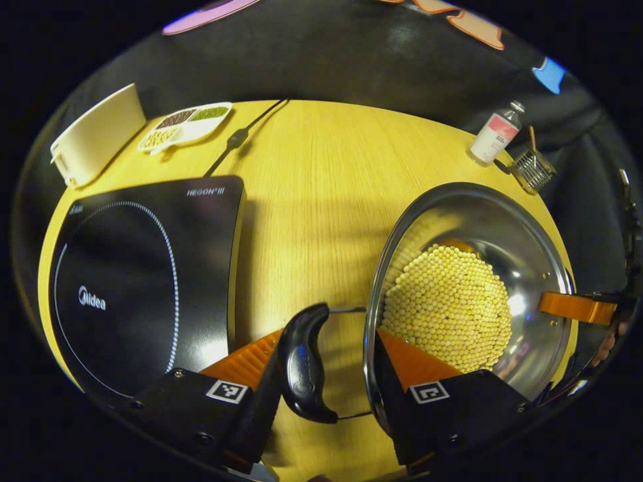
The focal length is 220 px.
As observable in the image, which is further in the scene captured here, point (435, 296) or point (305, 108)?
point (305, 108)

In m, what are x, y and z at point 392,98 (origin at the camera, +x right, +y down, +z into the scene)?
(0.142, -0.341, 0.333)

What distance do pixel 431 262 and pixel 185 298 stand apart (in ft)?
0.668

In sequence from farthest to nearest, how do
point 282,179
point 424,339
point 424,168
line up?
point 424,168, point 282,179, point 424,339

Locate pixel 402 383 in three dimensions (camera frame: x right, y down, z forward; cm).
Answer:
(3.5, 7.1, 6.9)

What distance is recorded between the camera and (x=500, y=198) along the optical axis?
0.140m

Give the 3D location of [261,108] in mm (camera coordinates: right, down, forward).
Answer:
(-112, -274, 309)

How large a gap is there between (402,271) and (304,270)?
0.279 ft

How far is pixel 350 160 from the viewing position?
253 millimetres

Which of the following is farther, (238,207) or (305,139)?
(305,139)

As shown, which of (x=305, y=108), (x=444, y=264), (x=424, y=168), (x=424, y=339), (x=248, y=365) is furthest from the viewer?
(x=305, y=108)

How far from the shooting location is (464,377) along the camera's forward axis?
0.191ft

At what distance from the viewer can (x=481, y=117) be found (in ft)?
1.059

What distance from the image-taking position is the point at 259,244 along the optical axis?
0.187m

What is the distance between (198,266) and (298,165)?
174 mm

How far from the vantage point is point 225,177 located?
165 millimetres

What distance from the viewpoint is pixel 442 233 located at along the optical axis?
0.175 meters

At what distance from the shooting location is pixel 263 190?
21.6cm

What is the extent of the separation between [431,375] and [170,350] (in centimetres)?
15.7

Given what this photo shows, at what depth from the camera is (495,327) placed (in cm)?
15.3

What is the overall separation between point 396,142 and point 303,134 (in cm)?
14.4

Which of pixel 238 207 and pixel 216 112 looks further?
pixel 216 112

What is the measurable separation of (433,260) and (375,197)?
10.0cm
